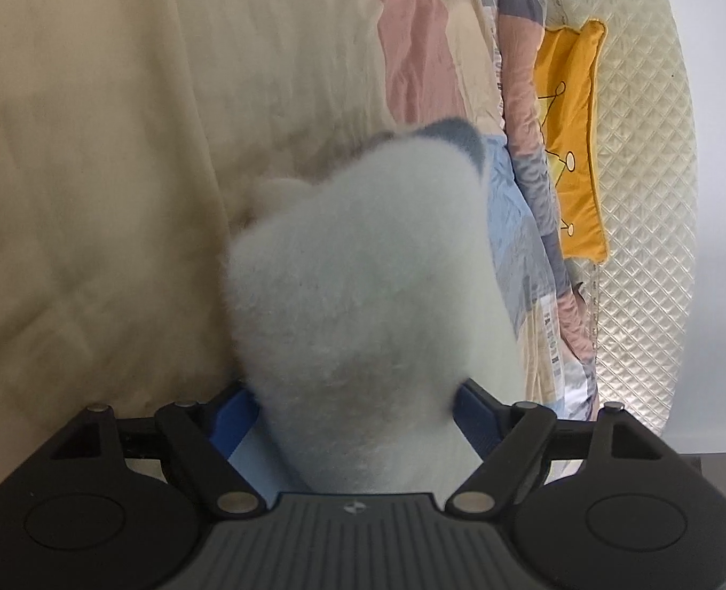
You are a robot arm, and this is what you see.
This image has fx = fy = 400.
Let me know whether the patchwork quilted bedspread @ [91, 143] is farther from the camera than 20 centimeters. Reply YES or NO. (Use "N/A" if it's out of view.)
NO.
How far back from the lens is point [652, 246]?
95.0 centimeters.
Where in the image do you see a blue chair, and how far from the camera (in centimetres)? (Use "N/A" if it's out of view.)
N/A
